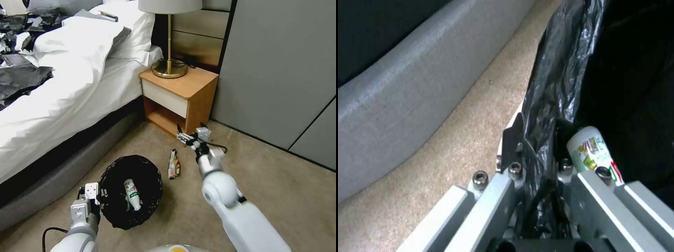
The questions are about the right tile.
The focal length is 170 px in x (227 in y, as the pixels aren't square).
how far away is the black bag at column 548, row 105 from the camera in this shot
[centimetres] about 10.6 cm
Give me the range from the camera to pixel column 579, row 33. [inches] about 4.3 in
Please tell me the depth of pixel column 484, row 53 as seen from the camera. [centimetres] about 47.9 cm
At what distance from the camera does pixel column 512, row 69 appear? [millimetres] about 505 mm
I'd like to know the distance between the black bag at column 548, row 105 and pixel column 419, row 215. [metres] about 0.365 m
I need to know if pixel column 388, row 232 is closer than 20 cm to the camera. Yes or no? no
